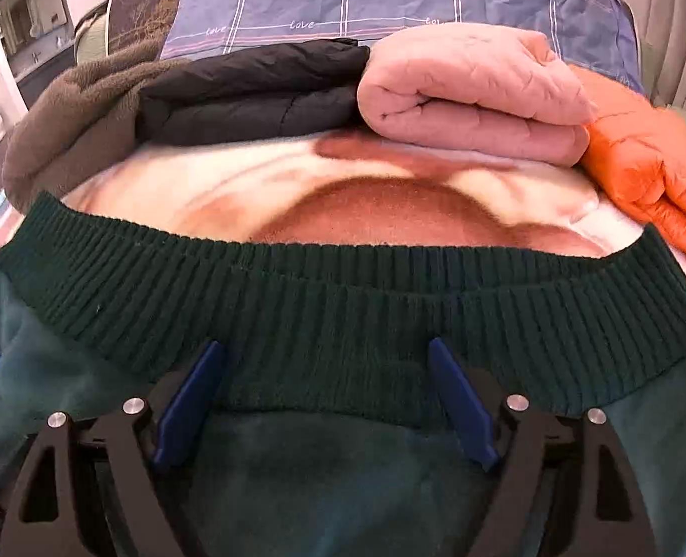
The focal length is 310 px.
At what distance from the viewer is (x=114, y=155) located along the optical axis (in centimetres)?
23.4

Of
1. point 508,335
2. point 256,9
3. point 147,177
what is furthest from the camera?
point 256,9

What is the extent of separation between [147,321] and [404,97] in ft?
0.721

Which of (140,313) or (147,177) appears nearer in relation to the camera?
(140,313)

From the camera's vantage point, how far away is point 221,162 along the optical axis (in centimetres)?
22.8

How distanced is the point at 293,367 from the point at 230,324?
0.032 m

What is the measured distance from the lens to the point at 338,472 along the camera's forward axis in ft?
0.273

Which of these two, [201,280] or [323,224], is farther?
[323,224]

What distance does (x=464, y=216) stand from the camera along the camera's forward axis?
18.3 cm

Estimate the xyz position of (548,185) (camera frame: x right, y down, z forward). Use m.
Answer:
(0.167, -0.072, 0.200)

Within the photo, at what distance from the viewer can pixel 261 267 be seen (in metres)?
0.138

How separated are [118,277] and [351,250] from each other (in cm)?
11.7

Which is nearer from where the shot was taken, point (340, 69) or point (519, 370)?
point (519, 370)

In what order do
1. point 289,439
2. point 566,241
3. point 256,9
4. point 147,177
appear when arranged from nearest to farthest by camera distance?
point 289,439 → point 566,241 → point 147,177 → point 256,9

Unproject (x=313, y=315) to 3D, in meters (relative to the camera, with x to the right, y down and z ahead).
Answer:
(-0.012, 0.015, 0.123)

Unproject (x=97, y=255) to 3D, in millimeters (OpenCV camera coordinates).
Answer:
(-137, -10, 131)

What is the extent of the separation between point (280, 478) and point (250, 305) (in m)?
0.070

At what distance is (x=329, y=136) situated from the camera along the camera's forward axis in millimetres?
238

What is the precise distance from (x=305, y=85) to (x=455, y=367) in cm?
24.5

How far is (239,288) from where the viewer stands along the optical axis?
0.128 meters

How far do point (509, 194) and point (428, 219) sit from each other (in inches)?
2.85

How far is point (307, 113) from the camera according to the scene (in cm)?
22.8

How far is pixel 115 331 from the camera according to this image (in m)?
0.107
